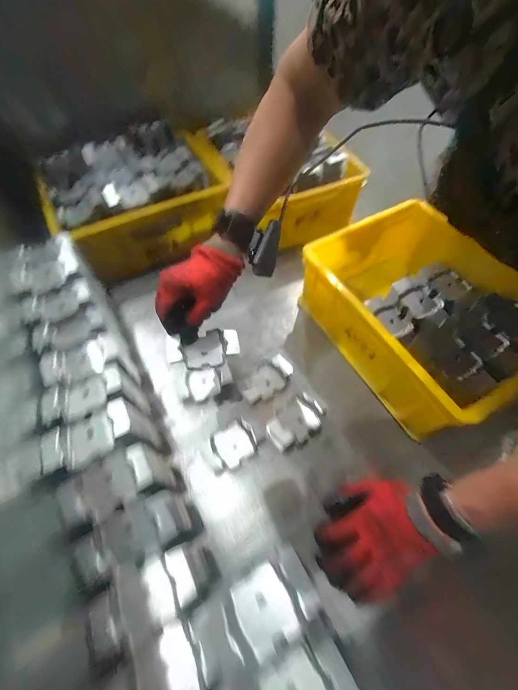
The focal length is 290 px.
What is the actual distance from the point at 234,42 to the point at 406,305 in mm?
696

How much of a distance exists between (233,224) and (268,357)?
24.4 centimetres

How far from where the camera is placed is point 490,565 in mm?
269

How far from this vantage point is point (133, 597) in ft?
0.861

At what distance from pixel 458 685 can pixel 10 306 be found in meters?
0.607

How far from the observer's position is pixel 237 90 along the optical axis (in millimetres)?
740

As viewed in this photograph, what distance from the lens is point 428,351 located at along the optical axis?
410 mm

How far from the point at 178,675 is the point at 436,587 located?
246mm

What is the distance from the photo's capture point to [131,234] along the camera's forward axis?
547 mm

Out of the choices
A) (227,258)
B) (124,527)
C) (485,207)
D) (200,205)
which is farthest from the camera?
(200,205)

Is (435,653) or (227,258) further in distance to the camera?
(227,258)

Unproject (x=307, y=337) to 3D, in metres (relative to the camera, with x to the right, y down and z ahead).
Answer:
(0.088, -0.012, 0.519)

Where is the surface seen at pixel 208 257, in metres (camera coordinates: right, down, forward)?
(-0.061, -0.105, 0.350)

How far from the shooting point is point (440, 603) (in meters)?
0.261

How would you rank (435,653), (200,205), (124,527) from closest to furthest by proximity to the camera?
(435,653)
(124,527)
(200,205)

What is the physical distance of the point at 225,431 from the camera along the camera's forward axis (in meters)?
0.432

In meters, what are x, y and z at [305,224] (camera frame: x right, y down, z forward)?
(0.096, -0.251, 0.605)

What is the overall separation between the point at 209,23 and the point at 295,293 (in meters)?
0.571

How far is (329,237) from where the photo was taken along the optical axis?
19.20 inches

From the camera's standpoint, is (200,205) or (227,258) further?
(200,205)

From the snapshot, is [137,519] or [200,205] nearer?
[137,519]

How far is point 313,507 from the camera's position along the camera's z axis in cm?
38.0

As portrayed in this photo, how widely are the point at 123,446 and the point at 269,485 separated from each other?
206 millimetres
